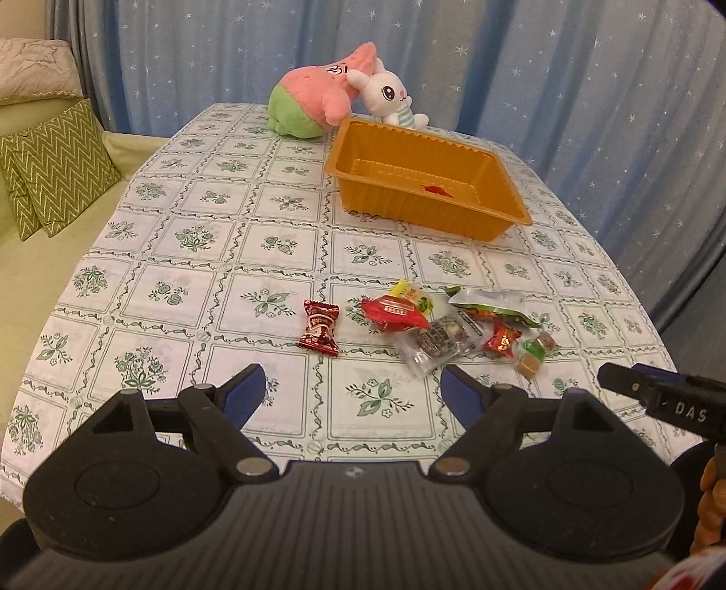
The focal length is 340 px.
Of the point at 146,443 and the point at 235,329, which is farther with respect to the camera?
the point at 235,329

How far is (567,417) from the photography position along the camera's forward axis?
0.229ft

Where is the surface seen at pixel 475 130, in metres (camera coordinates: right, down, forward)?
(0.348, -0.449, 0.849)

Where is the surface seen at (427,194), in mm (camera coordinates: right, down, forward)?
(85, -107, 374)

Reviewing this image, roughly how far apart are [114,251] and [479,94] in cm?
91.9

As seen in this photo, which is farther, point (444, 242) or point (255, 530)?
point (444, 242)

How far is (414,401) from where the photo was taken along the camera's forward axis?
26.2 centimetres

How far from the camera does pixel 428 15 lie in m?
0.640

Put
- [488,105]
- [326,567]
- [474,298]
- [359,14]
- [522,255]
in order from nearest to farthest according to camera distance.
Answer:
[326,567] → [474,298] → [522,255] → [359,14] → [488,105]

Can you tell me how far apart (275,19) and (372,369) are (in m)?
0.951

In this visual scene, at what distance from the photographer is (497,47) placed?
679 millimetres

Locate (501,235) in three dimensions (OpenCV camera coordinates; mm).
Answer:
(218, -77, 464)

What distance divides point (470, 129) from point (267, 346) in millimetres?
862

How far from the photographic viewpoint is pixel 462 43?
62.4cm

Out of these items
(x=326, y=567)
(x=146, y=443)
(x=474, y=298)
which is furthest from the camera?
(x=474, y=298)

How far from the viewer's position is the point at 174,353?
252mm

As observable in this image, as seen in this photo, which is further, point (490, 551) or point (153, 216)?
point (153, 216)

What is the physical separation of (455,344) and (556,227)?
39.5cm

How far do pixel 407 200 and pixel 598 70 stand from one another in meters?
0.817

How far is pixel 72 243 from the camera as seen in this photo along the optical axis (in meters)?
0.748

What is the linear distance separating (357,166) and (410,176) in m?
0.087

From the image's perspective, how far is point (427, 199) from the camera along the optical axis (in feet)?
1.265

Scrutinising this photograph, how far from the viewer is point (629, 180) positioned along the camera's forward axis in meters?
0.731
